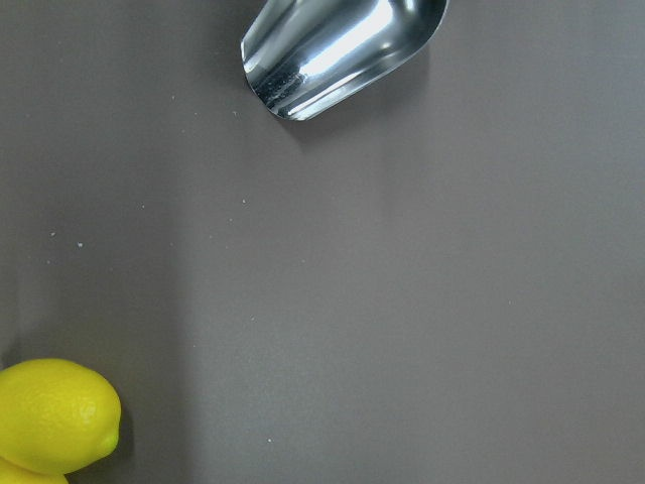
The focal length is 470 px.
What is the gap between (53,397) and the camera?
0.939 ft

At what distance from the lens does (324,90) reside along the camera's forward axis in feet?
1.043

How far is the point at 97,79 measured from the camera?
1.053ft

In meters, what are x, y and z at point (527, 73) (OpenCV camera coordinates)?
(0.152, -0.125, 0.347)

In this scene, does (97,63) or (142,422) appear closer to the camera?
(97,63)

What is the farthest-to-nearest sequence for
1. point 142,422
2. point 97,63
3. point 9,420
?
point 142,422 → point 97,63 → point 9,420

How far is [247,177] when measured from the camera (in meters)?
0.335

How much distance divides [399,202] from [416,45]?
10.7 cm

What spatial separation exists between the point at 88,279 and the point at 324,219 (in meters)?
0.173

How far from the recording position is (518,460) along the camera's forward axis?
36.9 cm

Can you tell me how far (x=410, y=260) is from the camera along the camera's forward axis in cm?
35.0

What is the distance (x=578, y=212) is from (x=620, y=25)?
14.4 centimetres

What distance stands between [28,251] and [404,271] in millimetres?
269

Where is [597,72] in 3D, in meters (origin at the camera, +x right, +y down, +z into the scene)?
(0.207, -0.128, 0.352)

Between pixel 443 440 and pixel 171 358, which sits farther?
pixel 443 440

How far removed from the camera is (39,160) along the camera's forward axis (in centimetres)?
32.2

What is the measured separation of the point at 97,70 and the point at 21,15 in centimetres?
6.0

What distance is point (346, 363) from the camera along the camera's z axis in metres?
0.351

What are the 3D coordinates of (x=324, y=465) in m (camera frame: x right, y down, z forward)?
(0.000, 0.172, 0.355)

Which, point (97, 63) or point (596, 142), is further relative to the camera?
point (596, 142)

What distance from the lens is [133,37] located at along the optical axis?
32.1 cm

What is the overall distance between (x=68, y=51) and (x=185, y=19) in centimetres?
8.3

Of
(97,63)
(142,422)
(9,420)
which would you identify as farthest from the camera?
(142,422)
